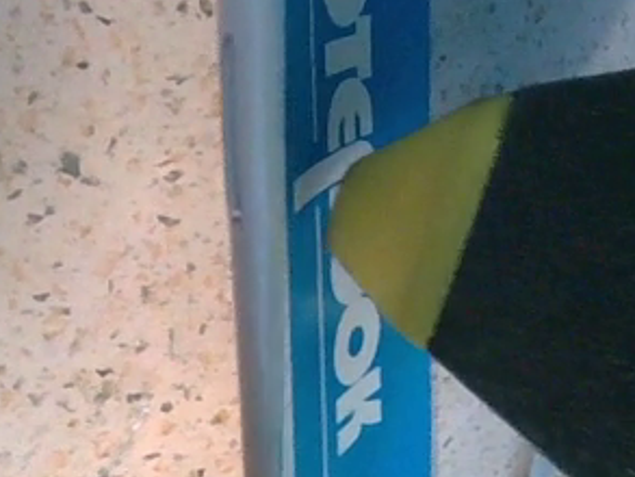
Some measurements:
which is deeper the notebook at column 367, row 102 or point column 167, row 139
The notebook at column 367, row 102.

Need depth of point column 573, row 311 from the camera. [inches] Round it.
Approximately 4 inches.

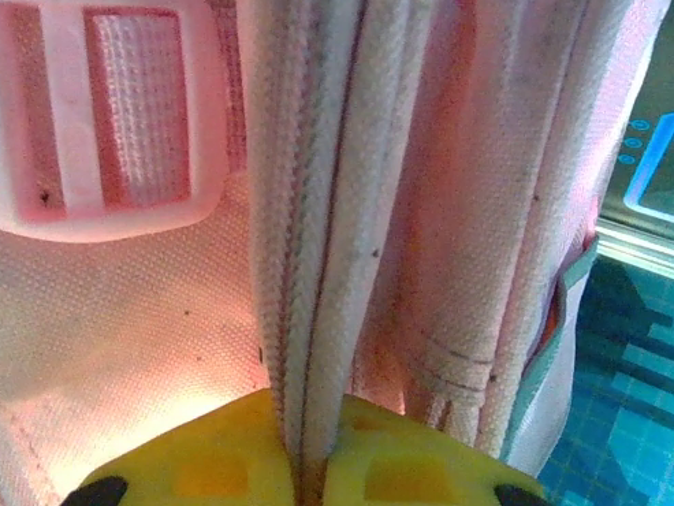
which is deeper point column 380, row 100 or point column 185, row 203
Point column 185, row 203.

Need depth of point column 313, row 250 from the camera. [inches] Round it.
Approximately 3 inches.

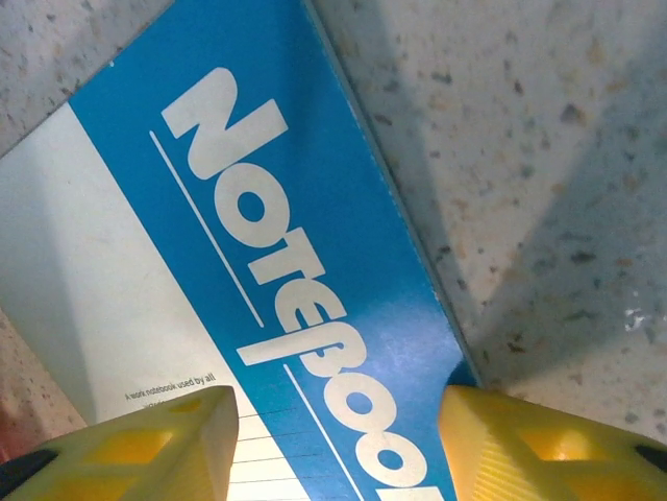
which is deeper point column 0, row 321 or point column 119, row 422
Point column 0, row 321.

Need depth of point column 401, row 41 from the camera. [inches] Round it.
Approximately 3 inches.

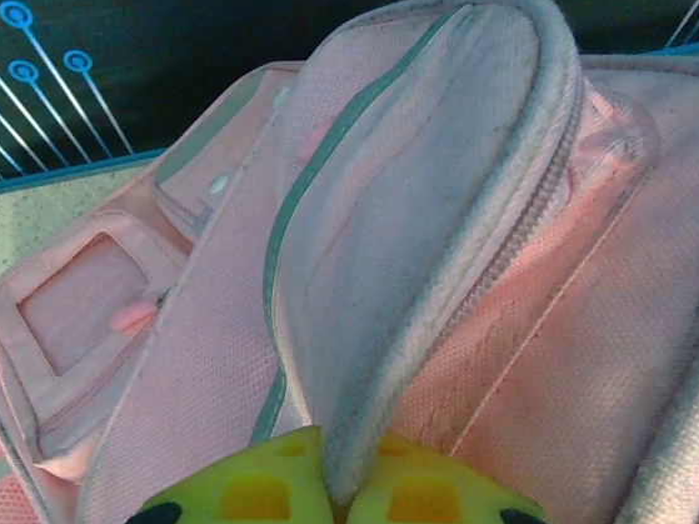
which is deeper point column 276, row 449 or point column 214, row 63
Point column 214, row 63.

Need depth of point column 18, row 36 from the camera. [inches] Round it.
Approximately 12 inches.

